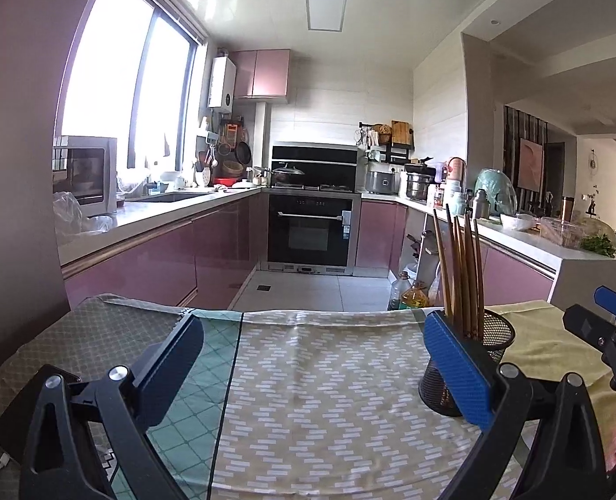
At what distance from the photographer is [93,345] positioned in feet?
0.869

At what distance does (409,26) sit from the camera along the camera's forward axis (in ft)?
5.034

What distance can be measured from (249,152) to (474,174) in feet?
7.247

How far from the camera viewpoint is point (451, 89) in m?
1.674

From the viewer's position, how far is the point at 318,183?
2.687 m

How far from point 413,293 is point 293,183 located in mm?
1513

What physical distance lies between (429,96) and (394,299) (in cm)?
191.4

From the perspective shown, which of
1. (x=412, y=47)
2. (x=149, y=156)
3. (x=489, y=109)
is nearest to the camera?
(x=149, y=156)

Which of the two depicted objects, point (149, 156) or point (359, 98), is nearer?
point (149, 156)

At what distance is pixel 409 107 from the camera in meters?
2.597

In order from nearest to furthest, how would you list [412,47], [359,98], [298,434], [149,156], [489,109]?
[298,434] < [149,156] < [489,109] < [412,47] < [359,98]

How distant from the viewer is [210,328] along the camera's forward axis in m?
0.359

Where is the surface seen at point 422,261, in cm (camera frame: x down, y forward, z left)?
(8.5, 181.0, -80.5)

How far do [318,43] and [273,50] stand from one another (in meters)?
0.483

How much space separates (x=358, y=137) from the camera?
270.0cm

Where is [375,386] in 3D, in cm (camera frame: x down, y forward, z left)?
(15.8, 27.9, -7.6)

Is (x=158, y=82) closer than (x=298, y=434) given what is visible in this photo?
No

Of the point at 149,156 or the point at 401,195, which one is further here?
the point at 401,195

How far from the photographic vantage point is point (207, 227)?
4.117 ft

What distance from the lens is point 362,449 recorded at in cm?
19.4

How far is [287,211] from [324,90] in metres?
1.437

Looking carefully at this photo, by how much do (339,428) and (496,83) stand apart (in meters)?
3.639

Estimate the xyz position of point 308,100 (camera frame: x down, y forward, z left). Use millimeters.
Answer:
(-1610, 2627, 0)
